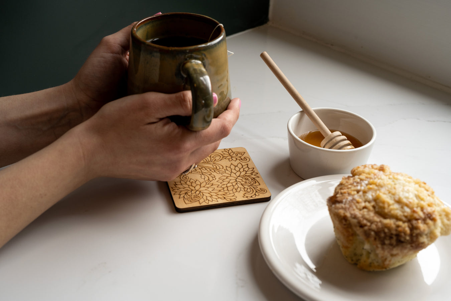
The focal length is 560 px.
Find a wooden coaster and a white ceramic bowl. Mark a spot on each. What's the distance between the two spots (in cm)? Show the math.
Wooden coaster: pixel (219, 183), depth ≈ 60.0 cm
White ceramic bowl: pixel (326, 157), depth ≈ 58.5 cm
Difference across the image ≈ 11.4 cm
Depth difference = 60.0 − 58.5 = 1.5 cm
Straight-line distance = √(difference across the image² + depth difference²) = √(11.4² + 1.5²) = 11.5 cm
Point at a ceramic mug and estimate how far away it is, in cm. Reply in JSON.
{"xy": [181, 62], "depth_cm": 48.7}
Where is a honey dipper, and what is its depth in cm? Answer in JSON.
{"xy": [309, 112], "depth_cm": 62.9}
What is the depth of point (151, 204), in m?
0.581
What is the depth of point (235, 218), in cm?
56.6
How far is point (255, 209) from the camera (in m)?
0.577
